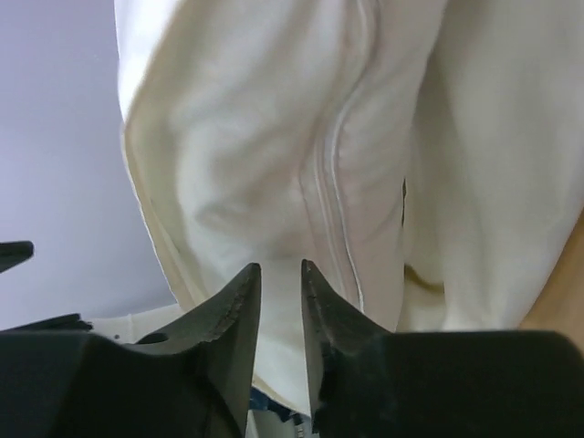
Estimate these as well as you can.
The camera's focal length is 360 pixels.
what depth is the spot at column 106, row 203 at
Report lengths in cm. Roughly 75.4 cm.
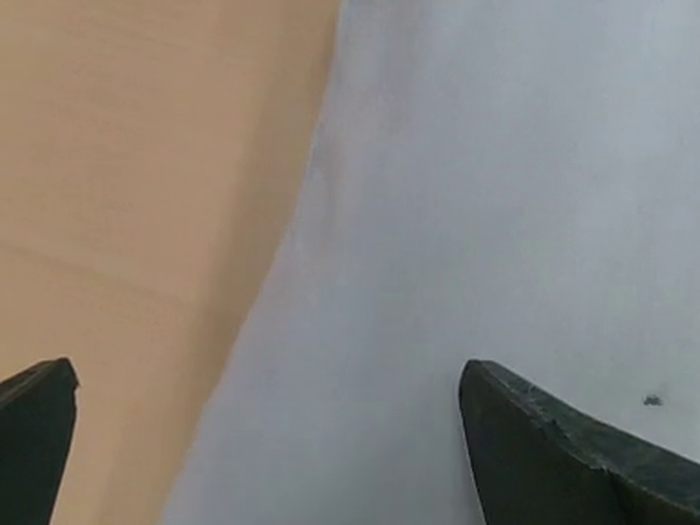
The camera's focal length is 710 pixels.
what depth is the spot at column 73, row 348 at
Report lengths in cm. Roughly 29.5 cm.
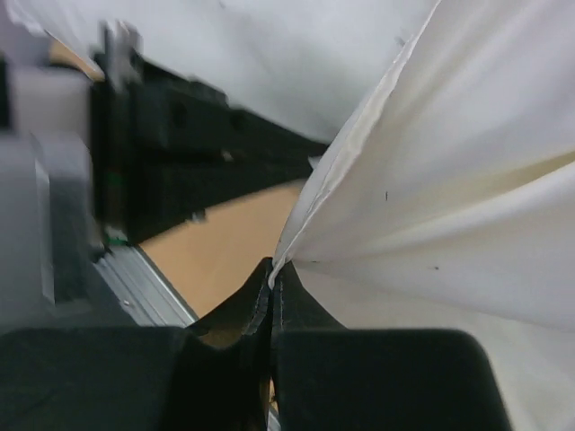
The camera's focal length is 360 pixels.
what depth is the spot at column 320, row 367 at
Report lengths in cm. Roughly 3.2 cm.
